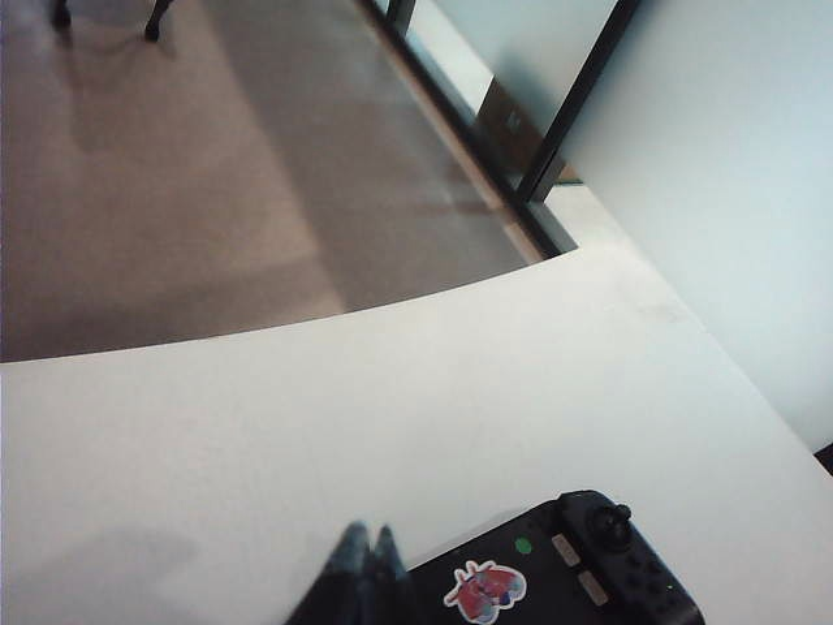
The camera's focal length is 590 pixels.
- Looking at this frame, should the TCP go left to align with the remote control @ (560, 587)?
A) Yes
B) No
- B
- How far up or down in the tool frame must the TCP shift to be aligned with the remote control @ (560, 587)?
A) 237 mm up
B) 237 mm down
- B
